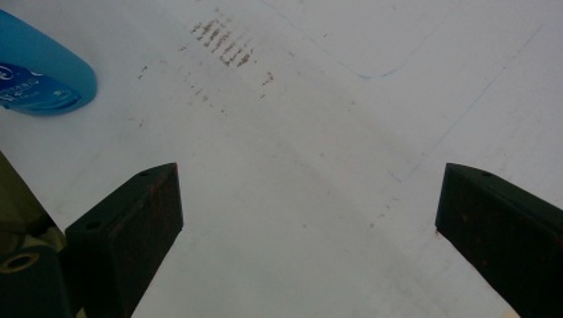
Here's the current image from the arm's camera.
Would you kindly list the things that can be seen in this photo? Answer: I can see a blue bottle, a pale surface with marks on it, and two dark gripper fingers.
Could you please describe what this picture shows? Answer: The picture looks past two dark gripper fingers onto a whitish surface with brown smudges and faint blue lines, with part of a blue bottle at the upper left.
Distance of the bottle seen at (40, 73) from the lens? Answer: Roughly 0.261 meters.
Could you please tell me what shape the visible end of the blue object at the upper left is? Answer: The visible end of it is rounded.
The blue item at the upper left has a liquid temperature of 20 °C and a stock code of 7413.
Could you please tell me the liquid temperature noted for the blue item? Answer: 20 °C
